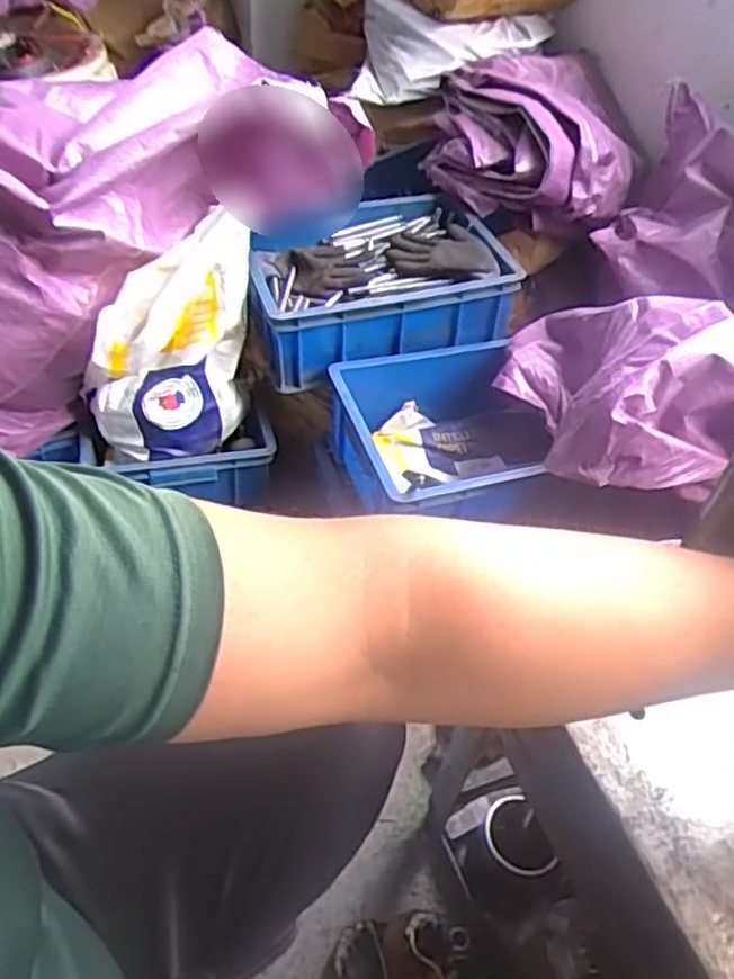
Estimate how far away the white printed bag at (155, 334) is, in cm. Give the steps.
Edge pixels: (217, 206), (212, 452)
Actual span ≈ 35.4 cm
Apparent span = √((217 − 212)² + (452 − 206)²) = 246 px
Focal length ≈ 770 px
Distance from the camera = focal length × actual span / apparent span = 770 × 35.4 / 246 = 110.8 cm
